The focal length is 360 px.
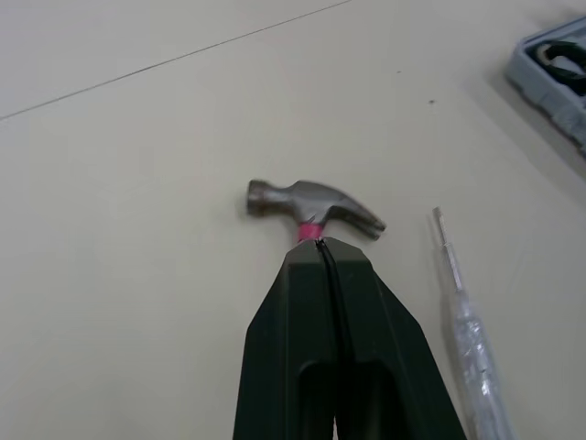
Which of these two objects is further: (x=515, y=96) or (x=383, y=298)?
(x=515, y=96)

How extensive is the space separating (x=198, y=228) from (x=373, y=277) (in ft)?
0.45

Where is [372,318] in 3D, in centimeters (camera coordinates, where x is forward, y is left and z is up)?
(6.3, -1.4, -1.7)

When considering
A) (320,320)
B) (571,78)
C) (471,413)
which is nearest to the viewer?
(320,320)

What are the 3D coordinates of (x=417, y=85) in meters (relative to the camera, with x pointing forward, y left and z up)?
(0.233, -0.081, 0.086)

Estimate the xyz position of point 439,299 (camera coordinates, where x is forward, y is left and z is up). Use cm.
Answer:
(17.3, -7.0, -3.8)

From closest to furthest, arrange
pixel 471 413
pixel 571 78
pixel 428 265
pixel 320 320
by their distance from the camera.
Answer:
pixel 320 320
pixel 471 413
pixel 428 265
pixel 571 78

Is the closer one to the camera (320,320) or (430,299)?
(320,320)

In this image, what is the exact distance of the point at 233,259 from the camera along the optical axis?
18.4 cm

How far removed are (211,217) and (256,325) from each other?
0.443ft

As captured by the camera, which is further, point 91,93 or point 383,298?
point 91,93

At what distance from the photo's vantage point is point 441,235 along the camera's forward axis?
18.6 centimetres

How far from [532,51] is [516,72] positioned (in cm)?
1.8

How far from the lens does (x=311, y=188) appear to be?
0.614 ft

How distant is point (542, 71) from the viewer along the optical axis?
22.1 cm

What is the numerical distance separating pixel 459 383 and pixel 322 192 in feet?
0.35

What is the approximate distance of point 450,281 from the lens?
0.18m

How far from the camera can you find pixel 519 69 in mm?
228

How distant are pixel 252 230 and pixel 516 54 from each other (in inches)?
7.97

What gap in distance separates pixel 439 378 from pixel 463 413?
4.71 inches

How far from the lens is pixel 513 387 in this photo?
155mm

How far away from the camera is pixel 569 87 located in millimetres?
217

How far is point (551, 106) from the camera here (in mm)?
218
